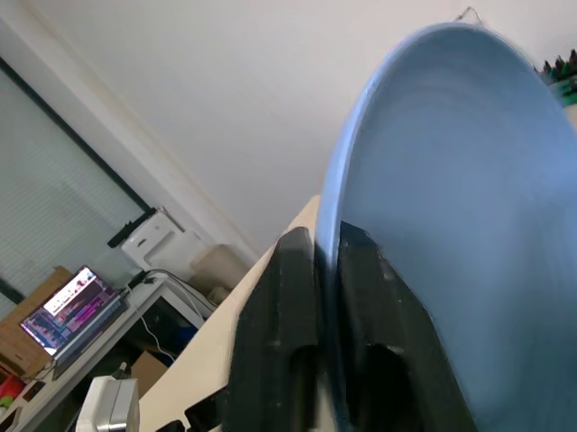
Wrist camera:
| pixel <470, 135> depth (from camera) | 15.5 centimetres |
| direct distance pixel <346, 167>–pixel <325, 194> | 0.8 centimetres |
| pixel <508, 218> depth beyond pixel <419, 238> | 3.8 centimetres |
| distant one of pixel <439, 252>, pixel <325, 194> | pixel <439, 252> |
